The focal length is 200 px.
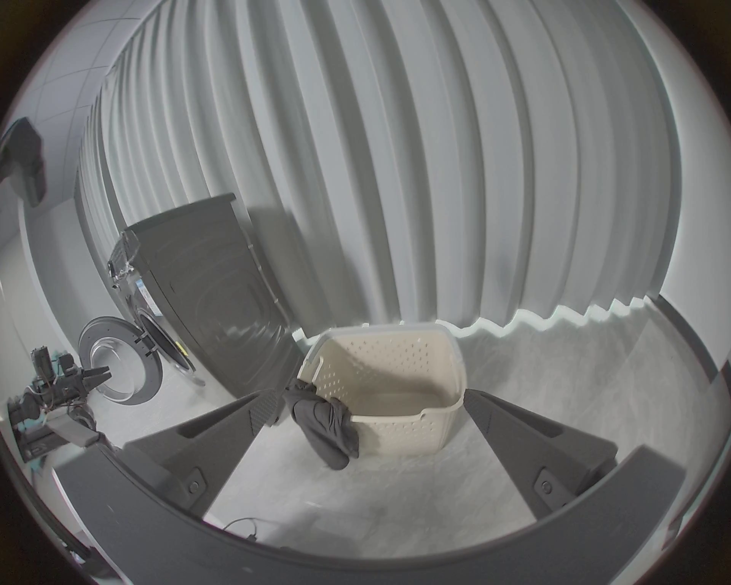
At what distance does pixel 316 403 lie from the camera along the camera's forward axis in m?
0.38

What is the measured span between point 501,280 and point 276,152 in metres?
1.02

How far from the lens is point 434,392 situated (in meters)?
0.65

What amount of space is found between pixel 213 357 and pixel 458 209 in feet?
3.06

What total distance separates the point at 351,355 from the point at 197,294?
50.9cm

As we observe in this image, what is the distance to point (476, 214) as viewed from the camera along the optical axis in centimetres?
63.0

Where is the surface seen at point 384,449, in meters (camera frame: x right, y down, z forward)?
(0.055, 0.462, 0.481)

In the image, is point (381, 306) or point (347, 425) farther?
point (381, 306)

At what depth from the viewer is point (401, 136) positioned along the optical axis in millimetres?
530

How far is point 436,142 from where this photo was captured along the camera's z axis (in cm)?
54.5

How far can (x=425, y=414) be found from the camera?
328mm

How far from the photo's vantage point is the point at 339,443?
0.36 meters

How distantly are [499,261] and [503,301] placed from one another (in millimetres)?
188

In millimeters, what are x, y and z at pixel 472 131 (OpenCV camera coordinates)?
(349, -524, 490)

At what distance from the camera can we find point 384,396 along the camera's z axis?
28.23 inches

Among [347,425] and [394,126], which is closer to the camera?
[347,425]

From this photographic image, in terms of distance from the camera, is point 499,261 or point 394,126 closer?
point 394,126

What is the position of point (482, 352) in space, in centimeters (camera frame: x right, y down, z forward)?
(50.9, 26.5, 76.6)

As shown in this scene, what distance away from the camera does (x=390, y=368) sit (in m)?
0.63

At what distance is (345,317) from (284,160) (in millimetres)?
758

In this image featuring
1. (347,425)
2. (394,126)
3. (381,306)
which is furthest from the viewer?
(381,306)

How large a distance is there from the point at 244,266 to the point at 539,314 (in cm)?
130.8

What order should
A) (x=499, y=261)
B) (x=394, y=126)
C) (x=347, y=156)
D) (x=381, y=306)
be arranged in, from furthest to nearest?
(x=381, y=306), (x=499, y=261), (x=347, y=156), (x=394, y=126)
